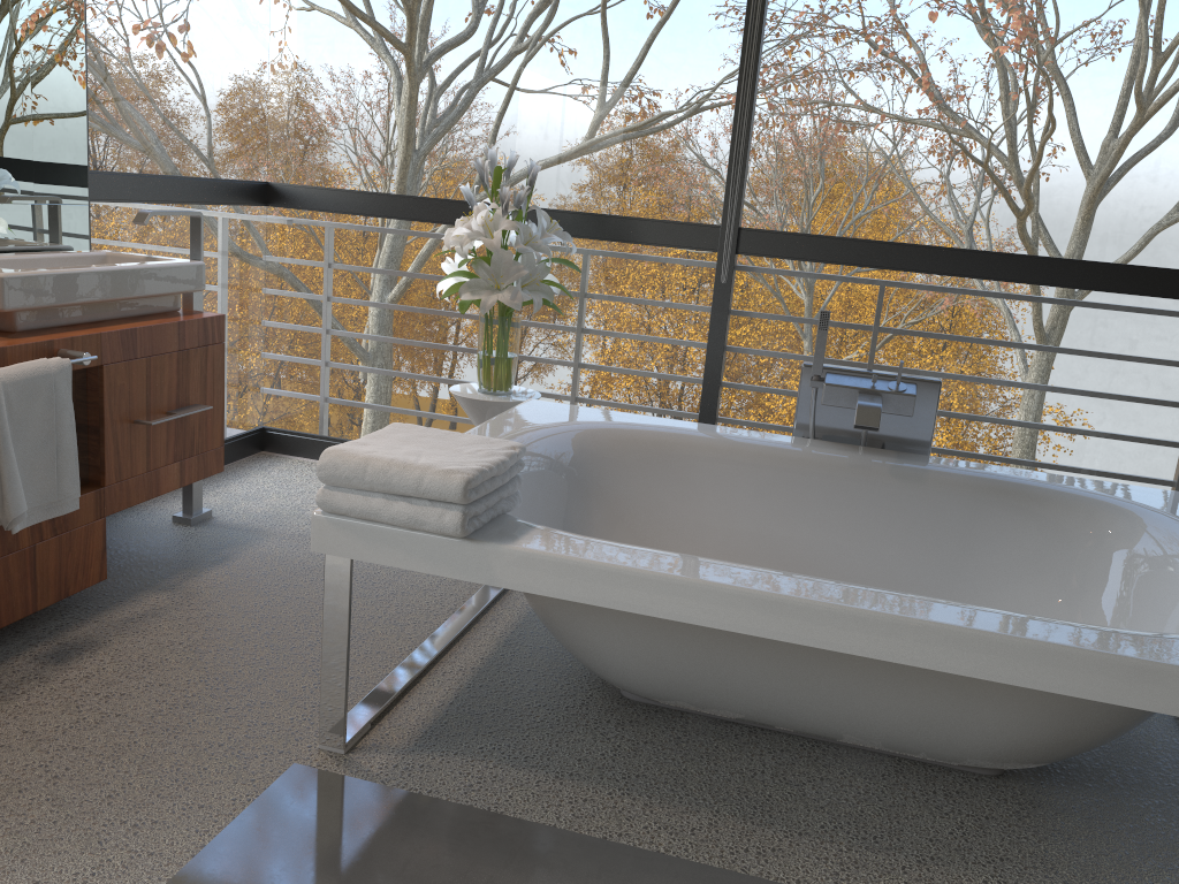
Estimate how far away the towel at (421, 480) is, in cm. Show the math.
Edges: (319, 460), (518, 495)
Real size ≈ 40.3 cm
Apparent size = √((518 − 319)² + (495 − 460)²) = 202 px
Focal length ≈ 1020 px
Distance from the camera = focal length × real size ÷ apparent size = 1020 × 40.3 ÷ 202 = 203.5 cm
